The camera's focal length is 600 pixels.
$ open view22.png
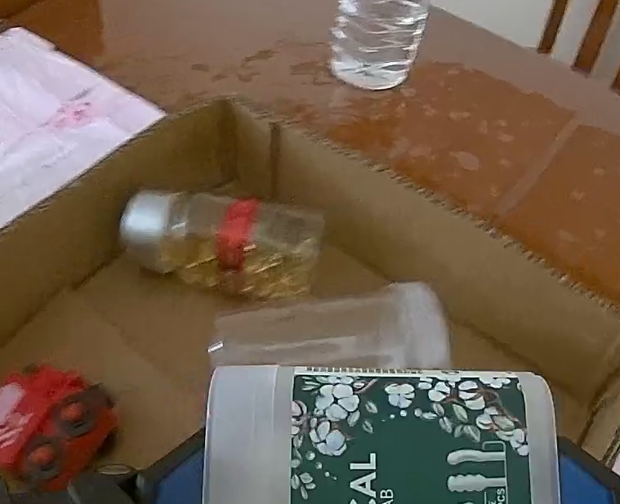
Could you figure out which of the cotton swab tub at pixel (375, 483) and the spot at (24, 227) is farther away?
spot at (24, 227)

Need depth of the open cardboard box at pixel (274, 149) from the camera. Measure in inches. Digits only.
12.3

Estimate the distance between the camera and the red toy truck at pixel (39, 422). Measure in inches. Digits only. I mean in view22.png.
8.4

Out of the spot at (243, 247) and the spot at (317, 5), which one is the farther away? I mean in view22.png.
spot at (317, 5)

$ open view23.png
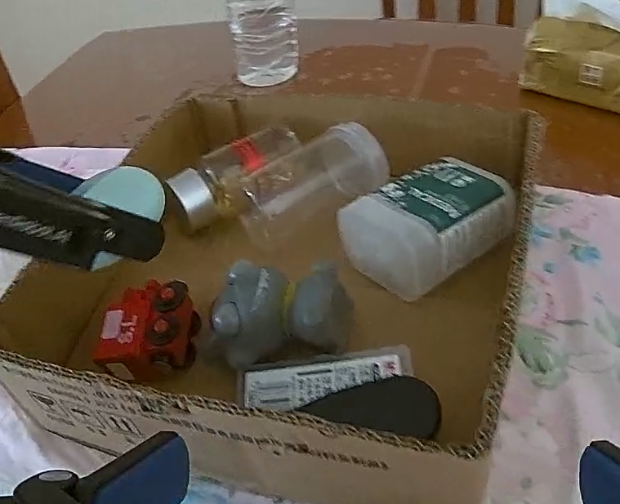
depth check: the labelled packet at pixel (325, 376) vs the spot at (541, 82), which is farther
spot at (541, 82)

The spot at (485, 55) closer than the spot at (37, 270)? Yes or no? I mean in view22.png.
No

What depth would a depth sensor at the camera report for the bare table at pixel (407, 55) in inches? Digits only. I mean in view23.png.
23.3

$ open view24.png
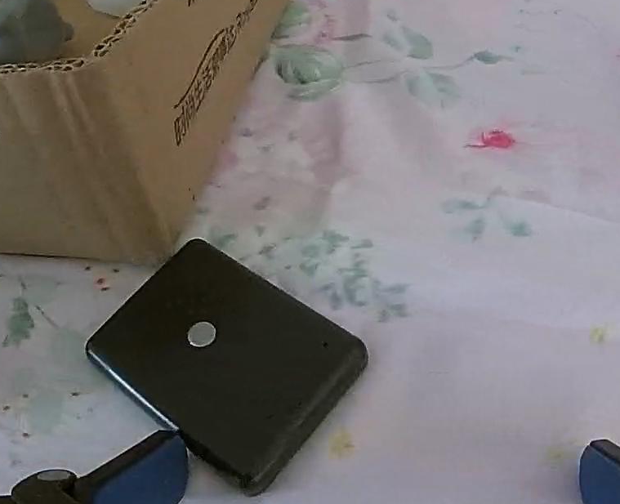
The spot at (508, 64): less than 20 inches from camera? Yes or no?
Yes

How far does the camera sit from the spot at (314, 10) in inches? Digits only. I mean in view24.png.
10.9

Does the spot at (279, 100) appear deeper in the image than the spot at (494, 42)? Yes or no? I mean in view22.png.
No

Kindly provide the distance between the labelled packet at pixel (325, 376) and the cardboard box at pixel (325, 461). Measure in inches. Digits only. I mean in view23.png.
2.7

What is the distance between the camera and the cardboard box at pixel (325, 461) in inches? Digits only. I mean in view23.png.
8.7

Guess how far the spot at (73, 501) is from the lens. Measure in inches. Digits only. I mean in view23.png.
3.2

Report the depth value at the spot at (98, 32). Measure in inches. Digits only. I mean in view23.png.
61.3

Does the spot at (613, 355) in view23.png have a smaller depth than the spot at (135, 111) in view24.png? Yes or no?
No

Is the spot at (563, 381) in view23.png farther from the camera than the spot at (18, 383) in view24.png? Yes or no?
Yes

